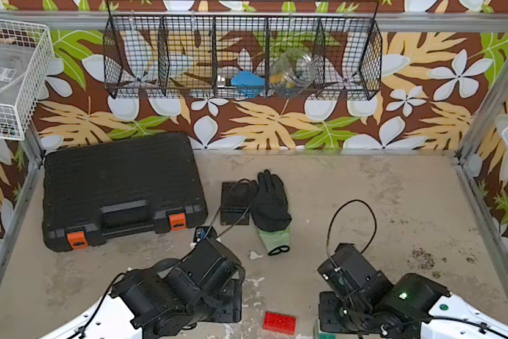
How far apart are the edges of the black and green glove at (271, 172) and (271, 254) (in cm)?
23.4
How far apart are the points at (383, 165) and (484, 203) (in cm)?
28.1
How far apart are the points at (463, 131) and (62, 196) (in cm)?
105.2
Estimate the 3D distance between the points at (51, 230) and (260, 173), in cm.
52.4
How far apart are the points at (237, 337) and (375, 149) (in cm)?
67.7
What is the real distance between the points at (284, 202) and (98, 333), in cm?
68.5
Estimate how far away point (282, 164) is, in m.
1.21
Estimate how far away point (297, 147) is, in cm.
126.4
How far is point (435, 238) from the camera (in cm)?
105.8
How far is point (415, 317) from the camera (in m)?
0.54
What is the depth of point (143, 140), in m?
1.22
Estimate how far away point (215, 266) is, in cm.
57.4
